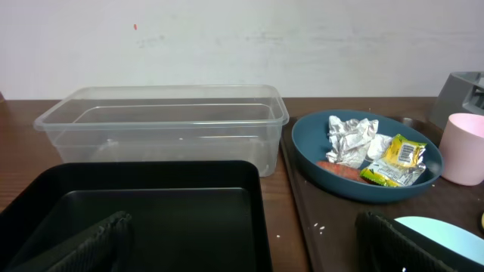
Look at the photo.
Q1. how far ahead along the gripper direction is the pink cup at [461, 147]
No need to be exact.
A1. 8 in.

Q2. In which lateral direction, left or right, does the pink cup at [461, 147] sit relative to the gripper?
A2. Right.

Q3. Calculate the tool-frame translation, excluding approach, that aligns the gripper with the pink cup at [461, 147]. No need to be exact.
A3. 11 in to the right, 3 in down.

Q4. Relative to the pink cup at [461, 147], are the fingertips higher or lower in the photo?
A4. Lower.

